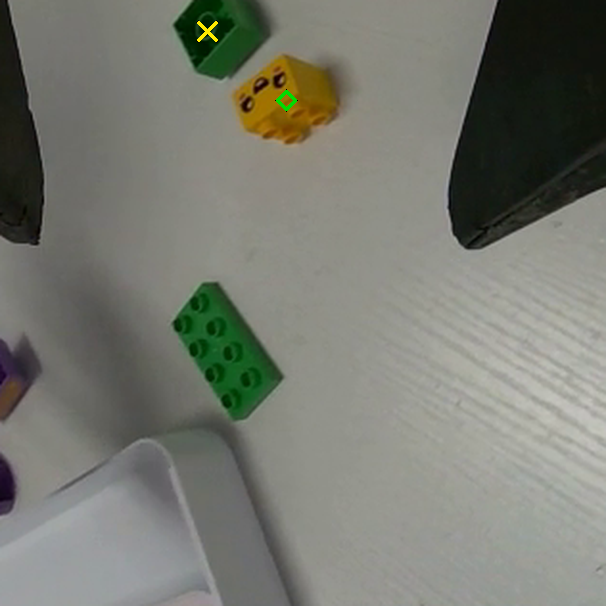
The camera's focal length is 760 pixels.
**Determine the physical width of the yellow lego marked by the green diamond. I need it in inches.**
Roughly 1.7 inches

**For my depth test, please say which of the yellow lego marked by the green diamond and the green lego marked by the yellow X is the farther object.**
The green lego

